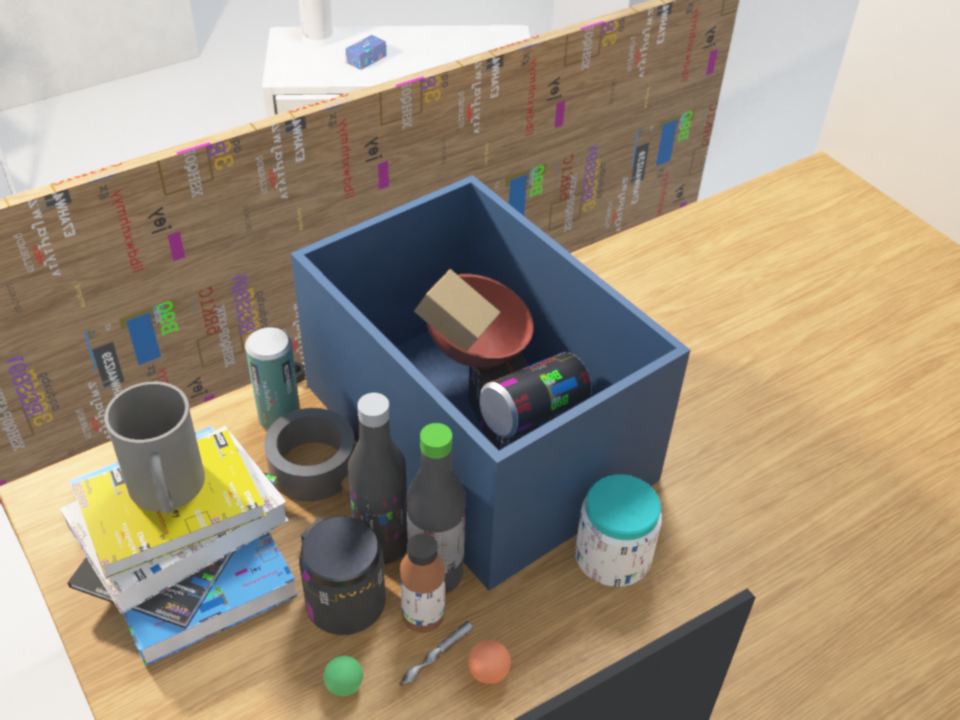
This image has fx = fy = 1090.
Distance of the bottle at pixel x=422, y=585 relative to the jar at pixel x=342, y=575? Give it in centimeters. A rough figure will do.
8 cm
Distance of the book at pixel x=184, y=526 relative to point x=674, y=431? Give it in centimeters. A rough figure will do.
60 cm
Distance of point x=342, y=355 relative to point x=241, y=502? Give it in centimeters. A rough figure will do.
21 cm
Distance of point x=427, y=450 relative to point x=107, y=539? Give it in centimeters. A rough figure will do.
35 cm
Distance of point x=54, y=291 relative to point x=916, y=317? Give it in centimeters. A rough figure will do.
118 cm
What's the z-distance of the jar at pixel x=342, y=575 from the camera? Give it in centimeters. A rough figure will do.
107 cm
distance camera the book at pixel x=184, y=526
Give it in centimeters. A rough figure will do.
112 cm
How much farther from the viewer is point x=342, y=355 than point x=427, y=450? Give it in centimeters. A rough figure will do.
21 cm
